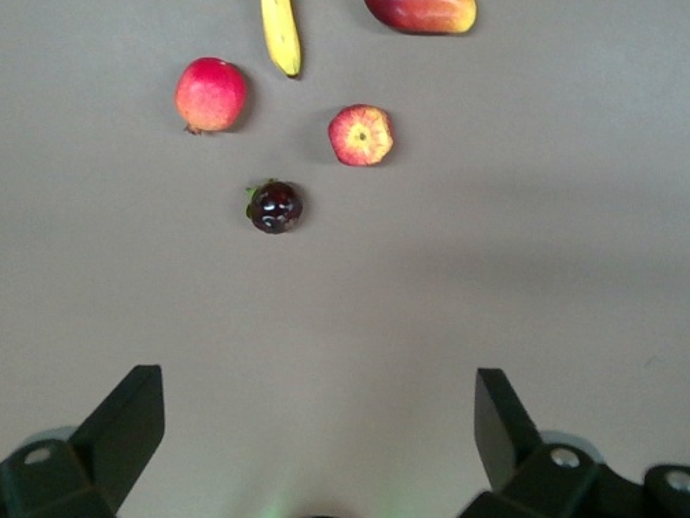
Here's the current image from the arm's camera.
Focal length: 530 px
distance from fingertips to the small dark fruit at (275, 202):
44.1 cm
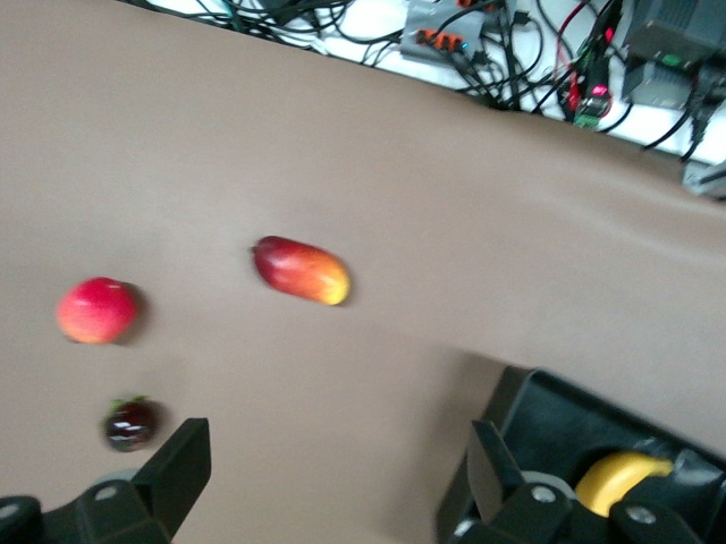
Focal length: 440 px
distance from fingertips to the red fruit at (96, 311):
44.9 cm
